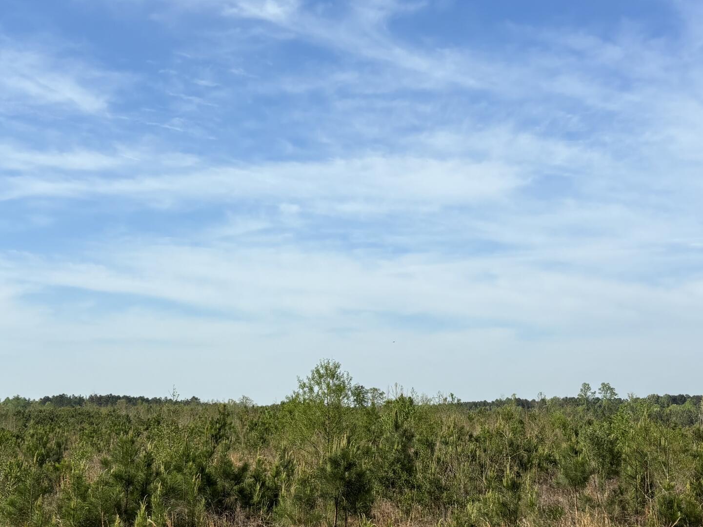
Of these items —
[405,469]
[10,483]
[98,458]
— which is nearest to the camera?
[10,483]

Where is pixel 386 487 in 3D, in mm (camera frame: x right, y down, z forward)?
(616, 4012, 14173)

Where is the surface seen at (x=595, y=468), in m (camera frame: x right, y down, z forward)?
(4.77, 4.04, 15.61)

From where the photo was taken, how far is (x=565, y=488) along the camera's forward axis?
1566 cm

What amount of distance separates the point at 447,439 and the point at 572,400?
63.5 m

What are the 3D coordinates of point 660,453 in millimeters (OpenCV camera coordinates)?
(6152, 3817, 15900)

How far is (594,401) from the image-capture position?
79.5 meters

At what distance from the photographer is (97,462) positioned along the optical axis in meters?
18.2

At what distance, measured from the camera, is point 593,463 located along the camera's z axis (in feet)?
51.1

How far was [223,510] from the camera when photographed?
479 inches

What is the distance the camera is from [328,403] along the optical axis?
2105cm

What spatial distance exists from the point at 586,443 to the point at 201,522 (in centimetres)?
867

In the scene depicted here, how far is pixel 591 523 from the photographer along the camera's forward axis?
1252cm

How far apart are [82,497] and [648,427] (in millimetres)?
12064

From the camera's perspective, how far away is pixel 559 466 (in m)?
15.8

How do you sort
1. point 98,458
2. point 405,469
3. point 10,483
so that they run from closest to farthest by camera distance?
point 10,483, point 405,469, point 98,458

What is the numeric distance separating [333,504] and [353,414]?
873 cm

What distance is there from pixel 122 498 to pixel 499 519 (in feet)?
17.8

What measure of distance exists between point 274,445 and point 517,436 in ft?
21.6

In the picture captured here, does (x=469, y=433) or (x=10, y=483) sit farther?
(x=469, y=433)

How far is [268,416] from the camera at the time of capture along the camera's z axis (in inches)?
1063

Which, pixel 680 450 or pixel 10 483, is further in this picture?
pixel 680 450
